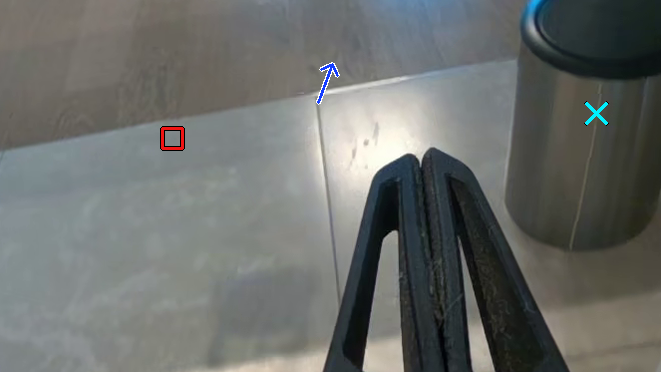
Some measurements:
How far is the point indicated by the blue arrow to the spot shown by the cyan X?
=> 62.8 centimetres
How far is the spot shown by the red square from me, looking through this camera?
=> 117.7 centimetres
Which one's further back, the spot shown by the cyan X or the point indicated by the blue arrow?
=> The point indicated by the blue arrow
